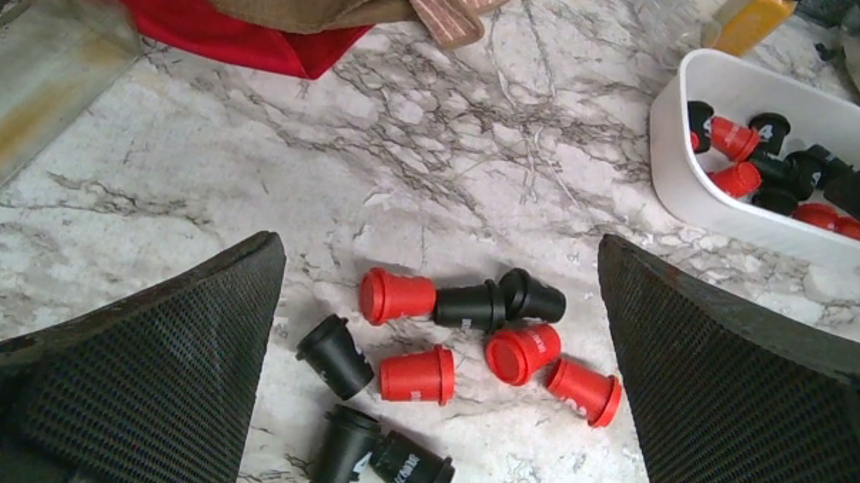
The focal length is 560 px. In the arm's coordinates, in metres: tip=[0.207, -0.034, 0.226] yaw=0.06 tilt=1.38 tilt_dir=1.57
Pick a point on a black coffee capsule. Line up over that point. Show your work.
Black coffee capsule: at (414, 473)
Going straight down, the gripper lands at: (327, 365)
Gap right in the image ≈ 0.051 m
Gap up in the image ≈ -0.055 m
Image right, in the arm's axes = (cos(yaw), sin(yaw)) = (cos(0.06), sin(0.06)) = (0.998, 0.060)
Image up, in the arm's axes = (-sin(yaw), cos(yaw)) = (-0.060, 0.998)
Move = gap right × image right + gap up × image up = 0.051 × (0.998, 0.060) + (-0.055) × (-0.060, 0.998) = (0.054, -0.052) m
New position = tip + move = (0.207, -0.034) + (0.054, -0.052) = (0.261, -0.086) m
Length of the move = √(0.054² + (-0.052)²) = 0.075 m
Lined up already (within 0.02 m)? 0.075 ≥ 0.02, so no
